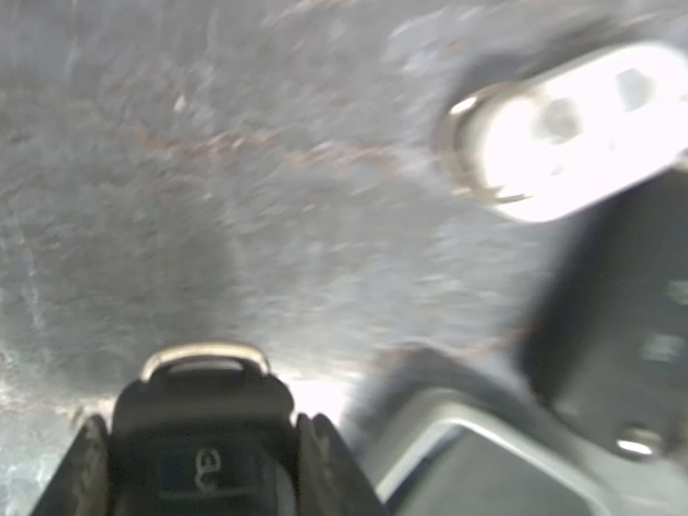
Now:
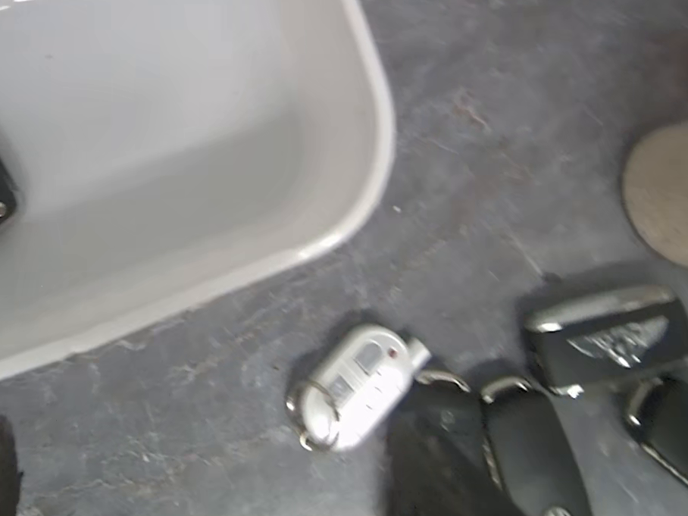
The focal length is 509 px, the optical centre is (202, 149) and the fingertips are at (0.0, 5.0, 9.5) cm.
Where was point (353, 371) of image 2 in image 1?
[604, 101]
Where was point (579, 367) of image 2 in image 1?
out of view
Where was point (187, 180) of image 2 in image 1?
out of view
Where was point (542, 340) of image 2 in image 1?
out of view
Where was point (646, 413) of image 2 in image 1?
out of view
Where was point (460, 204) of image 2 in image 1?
out of view
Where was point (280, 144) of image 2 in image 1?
out of view
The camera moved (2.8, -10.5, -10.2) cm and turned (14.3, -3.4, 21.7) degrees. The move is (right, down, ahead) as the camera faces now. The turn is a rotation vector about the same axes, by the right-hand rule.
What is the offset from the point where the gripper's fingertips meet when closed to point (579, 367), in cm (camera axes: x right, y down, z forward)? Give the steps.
Match in image 1: out of view, so can't triangulate
Depth ≈ 21.5 cm
Right of the camera ≈ 16.0 cm
Down from the camera ≈ 8.6 cm
From the fingertips = (right, down, depth) - fingertips = (16.0, 8.6, 21.5) - (0.0, 5.0, 9.5) = (16.0, 3.6, 12.0) cm
If I closed now, would that point be between the fingertips? no
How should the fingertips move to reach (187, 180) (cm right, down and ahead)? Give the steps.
Match in image 1: out of view, so can't triangulate
Depth ≈ 23.5 cm
Right of the camera = (x - centre x) * depth / focal length = (187 - 202) * 23.5 / 509 = -0.7 cm
Down from the camera = (y - centre y) * depth / focal length = (180 - 149) * 23.5 / 509 = 1.4 cm
From the fingertips = (right, down, depth) - fingertips = (-0.7, 1.4, 23.5) - (0.0, 5.0, 9.5) = (-0.7, -3.6, 14.0) cm
If I closed now, would that point be between the fingertips? no
